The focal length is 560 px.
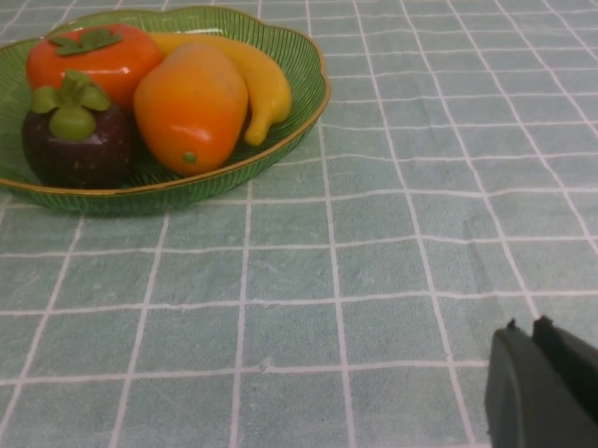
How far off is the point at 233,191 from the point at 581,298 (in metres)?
0.20

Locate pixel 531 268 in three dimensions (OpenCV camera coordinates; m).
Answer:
(0.122, 0.023, 0.294)

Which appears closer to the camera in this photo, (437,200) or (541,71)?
(437,200)

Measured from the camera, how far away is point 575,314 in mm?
271

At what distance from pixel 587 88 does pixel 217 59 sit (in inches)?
11.25

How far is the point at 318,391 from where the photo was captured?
24.3cm

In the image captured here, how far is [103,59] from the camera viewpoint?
357 millimetres

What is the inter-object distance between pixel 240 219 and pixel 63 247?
0.321 ft

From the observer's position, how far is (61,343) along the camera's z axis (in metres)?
0.27

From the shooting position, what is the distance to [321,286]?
28.8cm

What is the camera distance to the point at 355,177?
357 mm

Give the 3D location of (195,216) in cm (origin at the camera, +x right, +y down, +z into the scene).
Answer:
(-6.1, -0.4, 33.2)

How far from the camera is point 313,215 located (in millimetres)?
331

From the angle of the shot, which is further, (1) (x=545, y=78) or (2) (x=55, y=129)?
(1) (x=545, y=78)

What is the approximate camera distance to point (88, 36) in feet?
1.25

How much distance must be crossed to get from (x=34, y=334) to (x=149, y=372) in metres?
0.06

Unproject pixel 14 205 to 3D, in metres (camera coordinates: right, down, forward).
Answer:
(-0.171, -0.011, 0.344)

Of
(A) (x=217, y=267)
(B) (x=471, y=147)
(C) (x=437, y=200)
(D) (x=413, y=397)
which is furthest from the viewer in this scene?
(B) (x=471, y=147)

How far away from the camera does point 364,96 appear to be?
0.44 metres

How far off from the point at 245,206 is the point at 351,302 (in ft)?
0.32

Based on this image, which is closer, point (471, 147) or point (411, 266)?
point (411, 266)

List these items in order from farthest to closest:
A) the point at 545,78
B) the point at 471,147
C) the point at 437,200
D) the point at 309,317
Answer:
the point at 545,78 → the point at 471,147 → the point at 437,200 → the point at 309,317

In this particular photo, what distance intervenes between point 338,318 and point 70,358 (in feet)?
0.41
